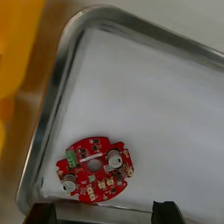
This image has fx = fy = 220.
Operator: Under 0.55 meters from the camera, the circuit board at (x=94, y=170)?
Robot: Yes
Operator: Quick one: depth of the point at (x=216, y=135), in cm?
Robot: 29.2 centimeters
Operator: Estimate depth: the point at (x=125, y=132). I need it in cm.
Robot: 26.4 centimeters
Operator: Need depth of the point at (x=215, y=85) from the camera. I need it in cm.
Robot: 25.9 centimeters
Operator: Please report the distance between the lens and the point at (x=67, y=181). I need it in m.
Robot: 0.251 meters
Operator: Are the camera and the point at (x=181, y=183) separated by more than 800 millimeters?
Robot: No
